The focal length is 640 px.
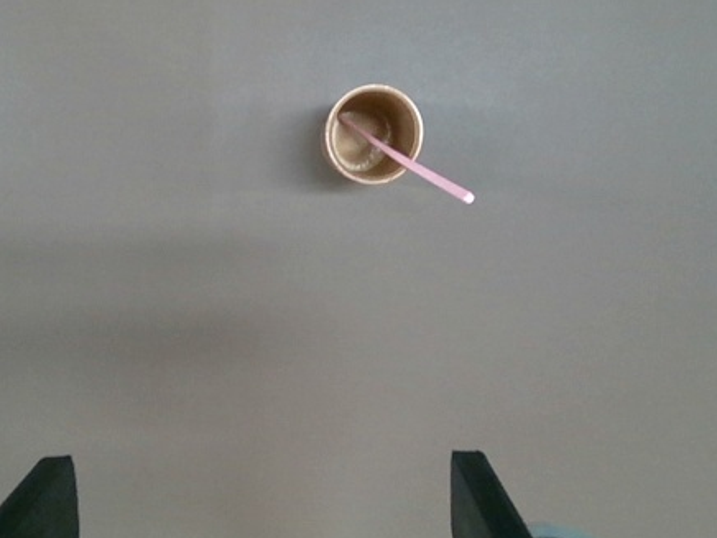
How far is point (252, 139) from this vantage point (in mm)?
630

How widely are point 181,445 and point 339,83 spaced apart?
1.379 ft

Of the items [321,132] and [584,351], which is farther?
[584,351]

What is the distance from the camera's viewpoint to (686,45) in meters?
0.654

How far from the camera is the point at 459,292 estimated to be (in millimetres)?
684

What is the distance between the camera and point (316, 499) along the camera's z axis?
0.718 m

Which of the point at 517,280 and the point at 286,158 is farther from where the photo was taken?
the point at 517,280

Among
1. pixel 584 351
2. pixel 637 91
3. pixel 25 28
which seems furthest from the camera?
pixel 584 351

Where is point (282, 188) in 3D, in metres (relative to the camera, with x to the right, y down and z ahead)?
(-0.079, -0.083, 0.644)

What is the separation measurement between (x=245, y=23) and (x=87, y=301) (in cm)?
32.8

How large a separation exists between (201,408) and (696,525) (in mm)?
573

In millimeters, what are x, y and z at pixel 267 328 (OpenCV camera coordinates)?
(-97, 62, 672)

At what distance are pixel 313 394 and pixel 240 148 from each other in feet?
0.891

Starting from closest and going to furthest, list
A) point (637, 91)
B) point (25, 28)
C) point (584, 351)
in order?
point (25, 28) → point (637, 91) → point (584, 351)

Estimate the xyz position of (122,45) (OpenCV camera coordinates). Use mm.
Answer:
(-233, -221, 600)

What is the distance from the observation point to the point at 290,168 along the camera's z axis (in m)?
0.640

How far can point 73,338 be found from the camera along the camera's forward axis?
0.655 meters

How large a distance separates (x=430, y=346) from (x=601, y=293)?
0.623 feet

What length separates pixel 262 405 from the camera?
0.690m

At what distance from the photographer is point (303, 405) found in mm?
694

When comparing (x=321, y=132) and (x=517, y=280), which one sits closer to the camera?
(x=321, y=132)

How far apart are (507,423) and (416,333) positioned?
0.477 ft

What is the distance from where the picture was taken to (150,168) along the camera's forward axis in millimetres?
627
